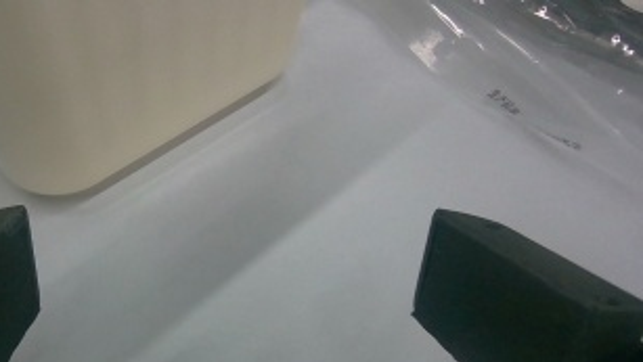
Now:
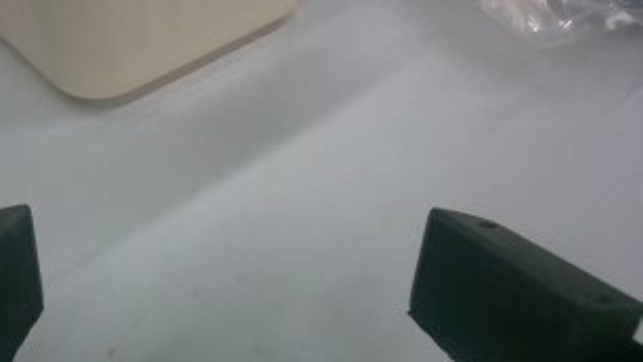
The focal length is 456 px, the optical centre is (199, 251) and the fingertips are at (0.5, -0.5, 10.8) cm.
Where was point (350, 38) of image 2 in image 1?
[353, 97]
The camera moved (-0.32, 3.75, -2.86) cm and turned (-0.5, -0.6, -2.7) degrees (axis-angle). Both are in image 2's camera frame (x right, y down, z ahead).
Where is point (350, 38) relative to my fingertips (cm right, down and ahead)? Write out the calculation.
Match in image 1: (353, 97)
Lens distortion: small
Without the rotation = (353, 97) rotated by (0.5, 0.6, 2.7) degrees = (366, 100)
Disparity in y = 100 - 38 = 62 px
Pixels from centre = 100 - 251 = -151 px
Depth = (focal length * move down - pixels from centre * move ahead) / disparity = (456 * 3.75 - (-151) * (-2.86)) / 62 = (1710 - 431.86) / 62 = 1278.14 / 62 = 20.6 cm
Right of the camera = (x - centre x) * depth / focal length = (350 - 199) * 20.6 / 456 = 6.8 cm
Down from the camera = (y - centre y) * depth / focal length = (38 - 251) * 20.6 / 456 = -9.6 cm
From the fingertips = (right, down, depth) - fingertips = (6.8, -9.6, 20.6) - (0.5, -0.5, 10.8) = (6.3, -9.1, 9.8) cm
Would the fingertips close on that exact spot? no
